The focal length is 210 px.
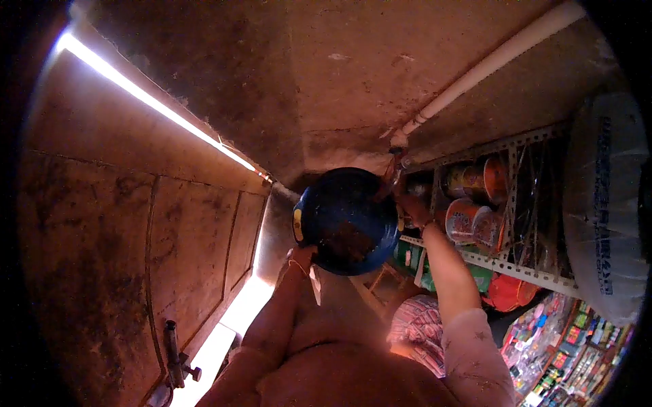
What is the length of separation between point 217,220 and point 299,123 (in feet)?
1.171

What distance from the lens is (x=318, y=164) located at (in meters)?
0.879

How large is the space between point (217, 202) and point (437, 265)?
0.556m

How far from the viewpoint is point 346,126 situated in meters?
0.442

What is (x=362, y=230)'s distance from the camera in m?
0.658

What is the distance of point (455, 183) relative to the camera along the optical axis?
1.930ft

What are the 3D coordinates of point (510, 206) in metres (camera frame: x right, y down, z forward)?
(0.366, -0.013, 0.332)

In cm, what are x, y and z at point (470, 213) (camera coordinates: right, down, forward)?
(35.6, 0.2, 48.2)

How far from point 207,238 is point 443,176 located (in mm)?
765

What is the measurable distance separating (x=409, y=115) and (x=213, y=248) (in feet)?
2.001

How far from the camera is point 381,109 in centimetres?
35.3

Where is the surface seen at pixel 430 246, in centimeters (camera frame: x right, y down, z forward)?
(20.6, 7.6, 43.0)

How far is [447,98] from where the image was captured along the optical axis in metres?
0.249

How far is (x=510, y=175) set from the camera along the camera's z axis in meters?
0.334

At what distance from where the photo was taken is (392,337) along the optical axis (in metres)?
0.771

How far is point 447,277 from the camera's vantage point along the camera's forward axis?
1.118ft

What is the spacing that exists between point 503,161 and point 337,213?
0.494 m
